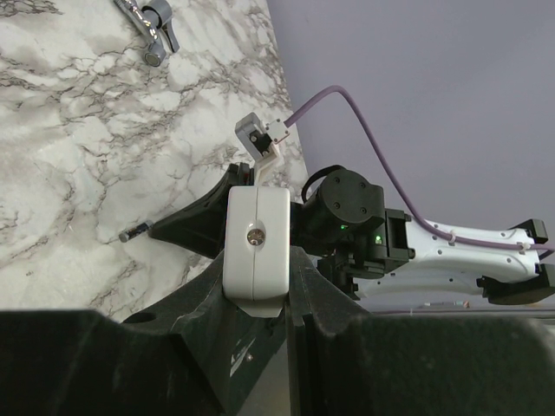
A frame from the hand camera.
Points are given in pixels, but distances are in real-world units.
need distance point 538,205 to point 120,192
80.7 cm
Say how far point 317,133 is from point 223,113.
34.9 cm
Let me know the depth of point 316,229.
34.5 cm
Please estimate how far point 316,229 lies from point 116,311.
21.8 cm
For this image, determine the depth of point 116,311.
34.1 cm
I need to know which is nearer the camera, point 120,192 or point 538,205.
Point 120,192
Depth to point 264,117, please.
69.1 cm
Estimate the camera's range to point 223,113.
56.0 cm
